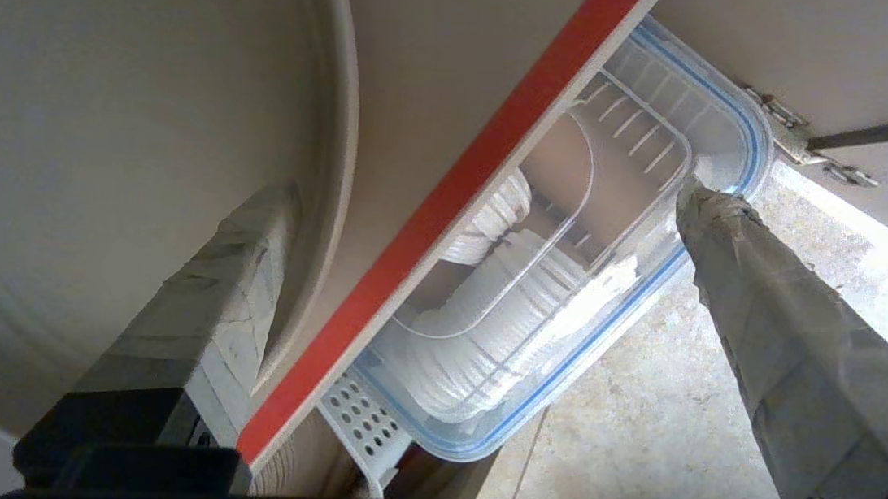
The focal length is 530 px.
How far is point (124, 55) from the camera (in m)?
0.177
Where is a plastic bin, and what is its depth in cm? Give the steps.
Location: (506, 322)
Endpoints: (413, 436), (724, 76)
Apparent span = √((724 − 413)² + (436 − 76)²) = 476 px
True span ≈ 30.2 cm
Depth = focal length × true span ÷ apparent span = 530 × 30.2 ÷ 476 = 33.6 cm
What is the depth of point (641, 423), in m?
0.618
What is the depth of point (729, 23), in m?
0.287
